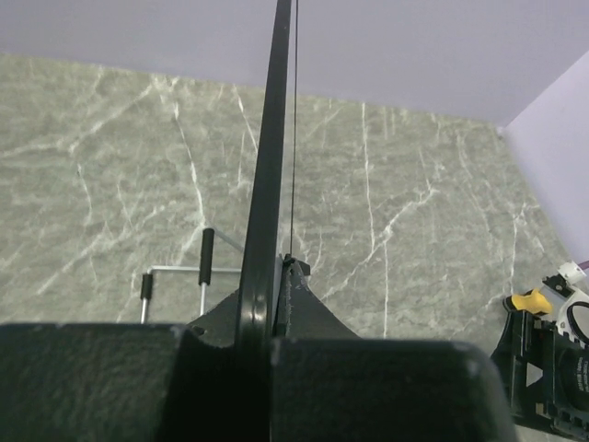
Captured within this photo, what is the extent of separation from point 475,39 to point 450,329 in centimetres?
47.0

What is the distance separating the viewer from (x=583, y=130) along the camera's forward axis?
26.07 inches

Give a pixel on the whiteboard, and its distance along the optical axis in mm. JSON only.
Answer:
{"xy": [267, 203], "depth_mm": 88}

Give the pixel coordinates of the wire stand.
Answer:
(175, 269)

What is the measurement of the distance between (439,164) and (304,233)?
1.060 ft

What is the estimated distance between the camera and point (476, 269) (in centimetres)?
54.1

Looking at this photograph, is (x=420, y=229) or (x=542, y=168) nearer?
(x=420, y=229)

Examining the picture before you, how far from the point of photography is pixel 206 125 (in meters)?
0.514

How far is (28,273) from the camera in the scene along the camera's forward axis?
13.64 inches

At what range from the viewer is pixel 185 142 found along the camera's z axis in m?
0.487

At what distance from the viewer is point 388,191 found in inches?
22.24

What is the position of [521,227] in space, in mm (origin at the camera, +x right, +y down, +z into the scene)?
(401, 8, 627)

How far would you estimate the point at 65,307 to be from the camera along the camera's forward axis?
0.342m

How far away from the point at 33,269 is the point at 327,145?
1.371 ft

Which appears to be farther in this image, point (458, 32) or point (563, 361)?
point (458, 32)

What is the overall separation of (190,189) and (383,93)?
0.409 m

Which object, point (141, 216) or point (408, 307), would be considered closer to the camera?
point (141, 216)

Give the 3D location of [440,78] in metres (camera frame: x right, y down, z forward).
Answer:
(0.269, -0.264, 0.652)

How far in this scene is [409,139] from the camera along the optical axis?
0.651 metres
